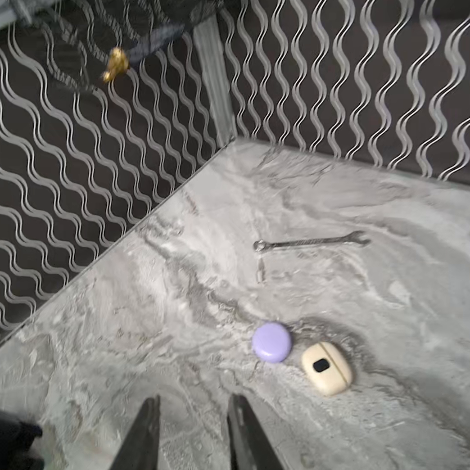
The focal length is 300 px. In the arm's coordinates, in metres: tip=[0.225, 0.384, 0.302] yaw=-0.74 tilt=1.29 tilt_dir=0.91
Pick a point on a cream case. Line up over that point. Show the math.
Cream case: at (327, 369)
Going straight down, the gripper lands: below the image
Gap right in the image ≈ 0.087 m
Gap up in the image ≈ 0.121 m
Image right, in the arm's axes = (cos(yaw), sin(yaw)) = (cos(-0.74), sin(-0.74)) = (0.738, -0.674)
Image up, in the arm's axes = (-sin(yaw), cos(yaw)) = (0.674, 0.738)
Move = gap right · image right + gap up · image up = 0.087 · (0.738, -0.674) + 0.121 · (0.674, 0.738) = (0.146, 0.031) m
New position = tip + move = (0.225, 0.384) + (0.146, 0.031) = (0.371, 0.415) m
Length of the move = √(0.146² + 0.031²) = 0.149 m
Lined up already (within 0.02 m)? 0.149 ≥ 0.02, so no
